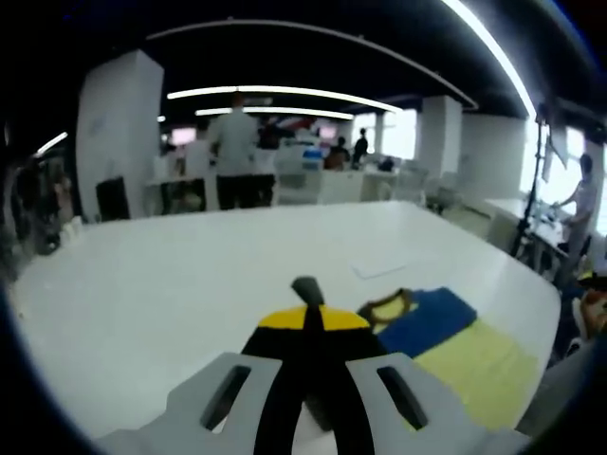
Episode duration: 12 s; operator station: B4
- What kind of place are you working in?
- A large open-plan office or workspace
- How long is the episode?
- 12 seconds
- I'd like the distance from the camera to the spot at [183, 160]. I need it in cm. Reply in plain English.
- The spot at [183, 160] lies at roughly 189.0 centimetres from the camera.
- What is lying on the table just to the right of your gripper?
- It is a piece of blue and yellow fabric, with a brown ring-like part at its left end.
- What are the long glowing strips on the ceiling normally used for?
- Lighting the room
